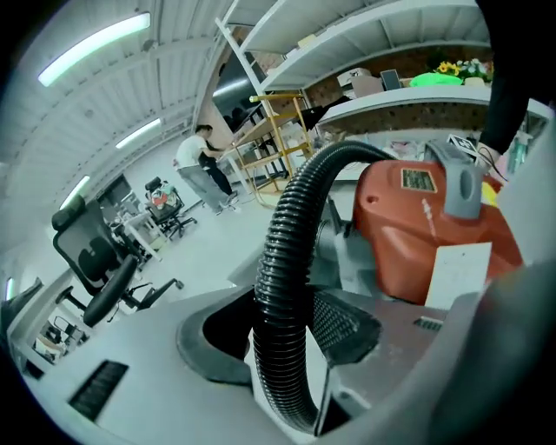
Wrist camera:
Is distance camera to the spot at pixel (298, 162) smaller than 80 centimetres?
Nope.

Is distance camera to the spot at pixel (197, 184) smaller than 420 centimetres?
Yep.

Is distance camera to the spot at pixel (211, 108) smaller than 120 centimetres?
Nope.

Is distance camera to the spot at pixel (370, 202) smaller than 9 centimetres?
Nope.

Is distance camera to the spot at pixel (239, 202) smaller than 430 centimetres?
Yep.

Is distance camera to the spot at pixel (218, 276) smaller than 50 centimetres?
Nope.

